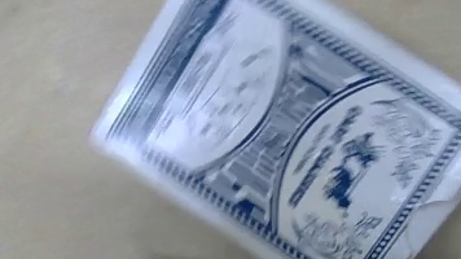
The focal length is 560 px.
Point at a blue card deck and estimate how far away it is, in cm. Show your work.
Pixel: (279, 118)
Edge pixels: (147, 38), (440, 223)
Span in pixels = sqrt((440 - 147)**2 + (223 - 38)**2) = 347 px
Actual span ~ 9.2 cm
Depth = focal length * actual span / span in pixels = 560 * 9.2 / 347 = 14.8 cm
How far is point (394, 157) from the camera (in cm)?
14.2
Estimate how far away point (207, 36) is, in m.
0.150
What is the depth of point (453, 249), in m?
0.158
